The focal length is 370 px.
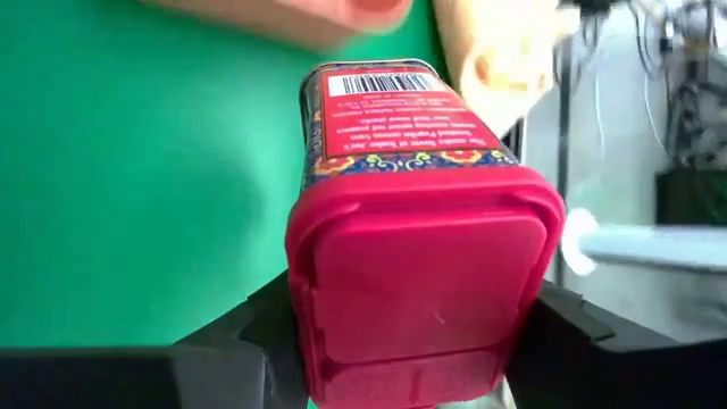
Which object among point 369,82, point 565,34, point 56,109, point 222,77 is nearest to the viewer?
point 369,82

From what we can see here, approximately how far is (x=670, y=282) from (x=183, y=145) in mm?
2976

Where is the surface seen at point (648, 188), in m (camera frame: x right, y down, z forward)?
(1.674, -0.113, 2.179)

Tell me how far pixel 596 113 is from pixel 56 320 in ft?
7.465

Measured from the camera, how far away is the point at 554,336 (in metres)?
0.068

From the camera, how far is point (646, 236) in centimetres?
152.8

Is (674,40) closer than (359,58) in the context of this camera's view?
No

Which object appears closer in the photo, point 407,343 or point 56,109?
point 407,343

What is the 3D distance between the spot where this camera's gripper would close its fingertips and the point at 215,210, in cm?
19.5

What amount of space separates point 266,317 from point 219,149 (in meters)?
0.224

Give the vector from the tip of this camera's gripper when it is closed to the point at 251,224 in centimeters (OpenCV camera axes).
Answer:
(-9.9, -0.5, 16.5)

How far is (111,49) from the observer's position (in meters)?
0.232

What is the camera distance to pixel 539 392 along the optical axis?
0.074m

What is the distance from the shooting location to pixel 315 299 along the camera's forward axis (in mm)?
61

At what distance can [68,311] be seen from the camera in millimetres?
223

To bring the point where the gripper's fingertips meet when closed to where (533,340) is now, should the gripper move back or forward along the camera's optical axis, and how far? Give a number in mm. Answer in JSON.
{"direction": "back", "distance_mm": 34}

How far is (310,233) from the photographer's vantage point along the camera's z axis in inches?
2.15

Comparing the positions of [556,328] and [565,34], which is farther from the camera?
[565,34]

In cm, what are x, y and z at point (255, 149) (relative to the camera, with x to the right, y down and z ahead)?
(-8.6, -4.3, 27.4)

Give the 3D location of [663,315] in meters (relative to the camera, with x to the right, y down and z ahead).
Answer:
(1.870, 0.689, 2.300)

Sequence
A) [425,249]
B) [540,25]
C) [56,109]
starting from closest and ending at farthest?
[425,249], [56,109], [540,25]

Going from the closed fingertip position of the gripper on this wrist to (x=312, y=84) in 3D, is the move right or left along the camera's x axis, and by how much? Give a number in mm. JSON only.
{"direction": "left", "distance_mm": 27}

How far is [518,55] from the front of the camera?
13.37 inches

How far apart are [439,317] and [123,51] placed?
0.269 m

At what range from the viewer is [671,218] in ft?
7.146

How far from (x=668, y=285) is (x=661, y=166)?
768 millimetres

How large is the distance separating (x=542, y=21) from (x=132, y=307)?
415mm
